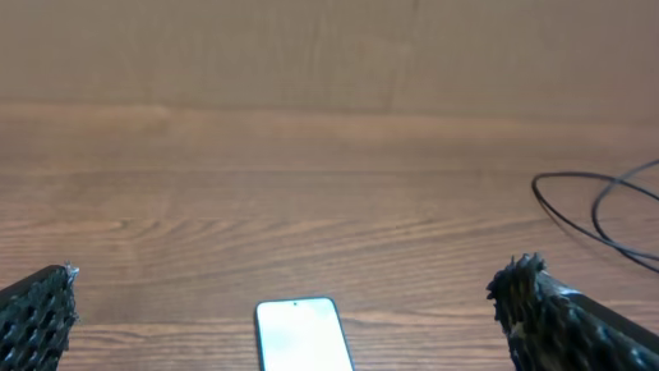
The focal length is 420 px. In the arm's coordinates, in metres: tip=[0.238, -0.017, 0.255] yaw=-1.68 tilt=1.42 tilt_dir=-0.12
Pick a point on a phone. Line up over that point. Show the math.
Phone: pixel (300, 333)
Where the gripper would land: below the picture
Offset right in the picture ≈ 0.056 m
Offset up in the picture ≈ 0.145 m
Picture right, in the arm's axes = (cos(yaw), sin(yaw)) = (cos(-1.68), sin(-1.68)) = (-0.109, -0.994)
Picture up, in the arm's axes = (-sin(yaw), cos(yaw)) = (0.994, -0.109)
Move = offset right * picture right + offset up * picture up = 0.056 * (-0.109, -0.994) + 0.145 * (0.994, -0.109) = (0.138, -0.071) m
Target = tip + move = (0.238, -0.017) + (0.138, -0.071) = (0.376, -0.088) m
Distance to move = sqrt(0.138^2 + (-0.071)^2) = 0.155 m
Lined up to begin with (within 0.02 m)? 0.155 >= 0.02, so no
